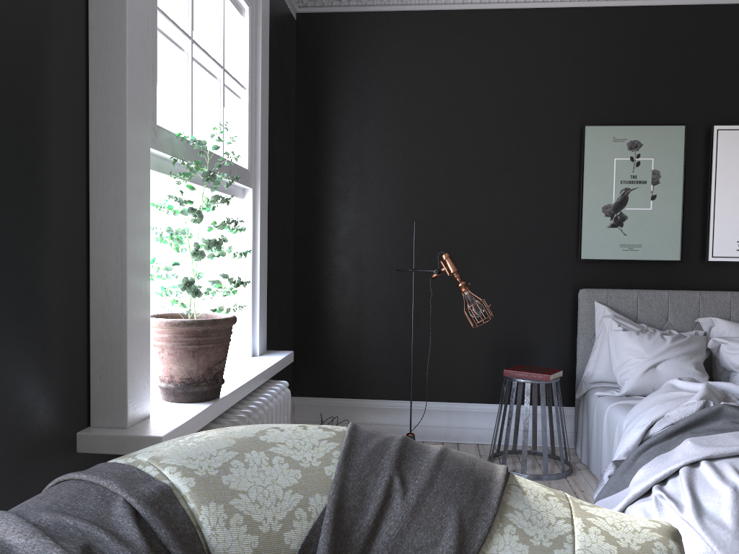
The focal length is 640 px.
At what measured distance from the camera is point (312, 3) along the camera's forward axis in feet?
17.2

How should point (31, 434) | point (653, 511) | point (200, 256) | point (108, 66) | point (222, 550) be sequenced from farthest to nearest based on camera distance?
point (653, 511) > point (200, 256) > point (108, 66) > point (31, 434) > point (222, 550)

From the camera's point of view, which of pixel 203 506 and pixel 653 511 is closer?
pixel 203 506

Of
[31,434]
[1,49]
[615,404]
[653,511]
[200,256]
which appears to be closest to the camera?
[1,49]

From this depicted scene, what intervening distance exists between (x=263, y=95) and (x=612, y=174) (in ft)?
9.32

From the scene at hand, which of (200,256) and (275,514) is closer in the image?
(275,514)

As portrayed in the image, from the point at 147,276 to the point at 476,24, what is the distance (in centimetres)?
390

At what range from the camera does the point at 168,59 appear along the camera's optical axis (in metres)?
2.58

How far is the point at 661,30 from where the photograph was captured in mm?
5012

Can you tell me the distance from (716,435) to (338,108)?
3674 millimetres

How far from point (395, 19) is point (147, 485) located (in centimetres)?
487

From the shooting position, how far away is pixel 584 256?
5097 mm

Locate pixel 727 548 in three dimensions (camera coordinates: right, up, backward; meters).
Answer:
(1.35, -0.98, -2.42)

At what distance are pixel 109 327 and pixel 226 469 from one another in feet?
3.86

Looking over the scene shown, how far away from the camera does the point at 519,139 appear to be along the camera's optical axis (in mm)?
5154

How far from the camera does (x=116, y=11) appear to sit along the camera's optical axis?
2.11 meters

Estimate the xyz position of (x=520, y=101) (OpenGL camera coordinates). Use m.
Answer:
(1.21, 1.51, -5.14)

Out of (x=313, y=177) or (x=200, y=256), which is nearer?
(x=200, y=256)

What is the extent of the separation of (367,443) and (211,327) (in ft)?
4.41

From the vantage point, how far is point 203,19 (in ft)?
9.71

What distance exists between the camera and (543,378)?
4.48 meters

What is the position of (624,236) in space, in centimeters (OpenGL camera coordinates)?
(202, 42, -506)

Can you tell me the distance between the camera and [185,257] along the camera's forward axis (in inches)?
153
